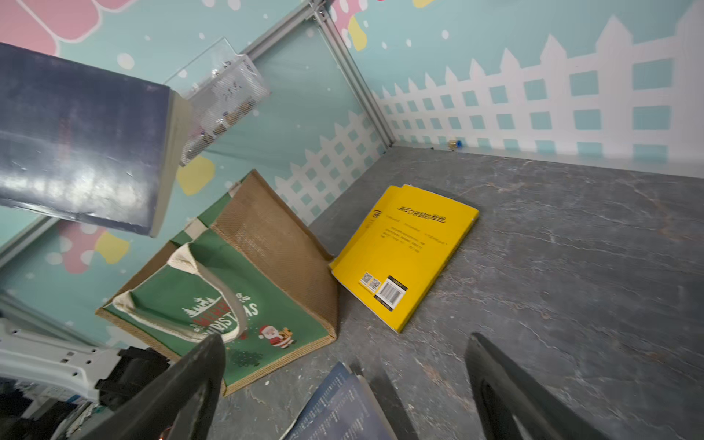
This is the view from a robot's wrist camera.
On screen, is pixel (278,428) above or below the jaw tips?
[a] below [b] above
[a]
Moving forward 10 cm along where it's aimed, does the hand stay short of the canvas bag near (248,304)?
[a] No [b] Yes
[b]
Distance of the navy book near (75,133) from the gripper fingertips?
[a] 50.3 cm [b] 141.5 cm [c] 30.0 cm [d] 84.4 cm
[c]
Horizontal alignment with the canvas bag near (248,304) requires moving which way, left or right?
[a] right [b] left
[b]
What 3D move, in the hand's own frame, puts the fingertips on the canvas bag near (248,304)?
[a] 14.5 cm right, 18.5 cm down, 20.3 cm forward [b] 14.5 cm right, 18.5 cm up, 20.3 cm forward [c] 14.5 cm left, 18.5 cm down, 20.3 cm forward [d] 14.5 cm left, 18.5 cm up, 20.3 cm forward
[c]
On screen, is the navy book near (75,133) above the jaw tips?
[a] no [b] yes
[b]
